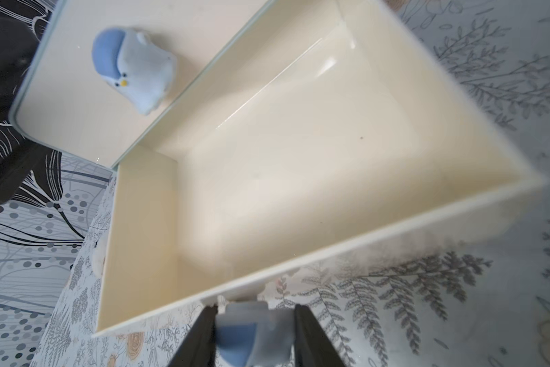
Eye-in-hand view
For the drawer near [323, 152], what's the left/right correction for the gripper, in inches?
right: 1.4 inches
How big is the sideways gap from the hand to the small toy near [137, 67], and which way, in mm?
left: 48 millimetres
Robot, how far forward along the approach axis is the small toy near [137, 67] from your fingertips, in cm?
3.9 centimetres
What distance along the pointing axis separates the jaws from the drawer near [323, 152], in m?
0.059 metres
